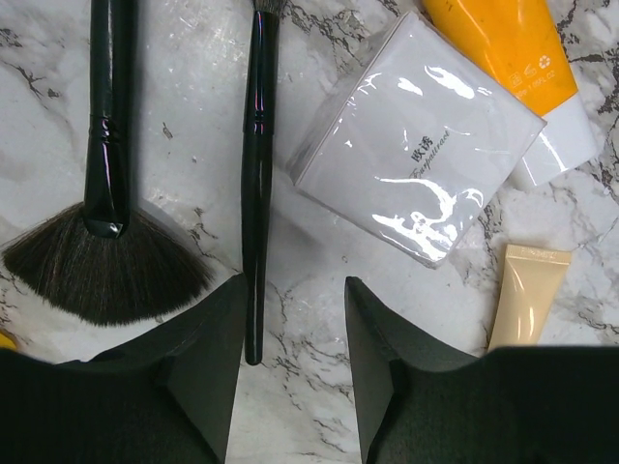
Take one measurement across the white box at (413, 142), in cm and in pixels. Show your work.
True size ≈ 5.6 cm
Edge pixels: (351, 221), (475, 66)
Size in pixels = √((475 - 351)² + (221 - 66)²) = 198 px
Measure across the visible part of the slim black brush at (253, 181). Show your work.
True size ≈ 1.2 cm
Edge pixels: (240, 181), (270, 182)
Size in pixels = √((270 - 240)² + (182 - 181)²) = 30 px
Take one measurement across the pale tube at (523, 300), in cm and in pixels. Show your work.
True size ≈ 2.3 cm
Edge pixels: (499, 296), (550, 305)
Size in pixels = √((550 - 499)² + (305 - 296)²) = 52 px
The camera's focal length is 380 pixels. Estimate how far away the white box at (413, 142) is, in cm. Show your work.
Distance from the camera = focal length · true size / size in pixels = 380 · 5.6 / 198 = 10.7 cm
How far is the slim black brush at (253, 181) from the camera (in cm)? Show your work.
Distance from the camera = focal length · true size / size in pixels = 380 · 1.2 / 30 = 15.2 cm
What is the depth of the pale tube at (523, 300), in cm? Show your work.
Distance from the camera = focal length · true size / size in pixels = 380 · 2.3 / 52 = 16.8 cm
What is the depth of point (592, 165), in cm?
17.2
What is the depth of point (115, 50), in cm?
12.6
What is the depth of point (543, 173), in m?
0.150
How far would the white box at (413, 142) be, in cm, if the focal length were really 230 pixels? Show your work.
Distance from the camera = focal length · true size / size in pixels = 230 · 5.6 / 198 = 6.5 cm
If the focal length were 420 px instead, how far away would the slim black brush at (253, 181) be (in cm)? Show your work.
Distance from the camera = focal length · true size / size in pixels = 420 · 1.2 / 30 = 16.8 cm
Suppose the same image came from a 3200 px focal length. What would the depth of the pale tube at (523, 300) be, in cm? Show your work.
Distance from the camera = focal length · true size / size in pixels = 3200 · 2.3 / 52 = 141.5 cm
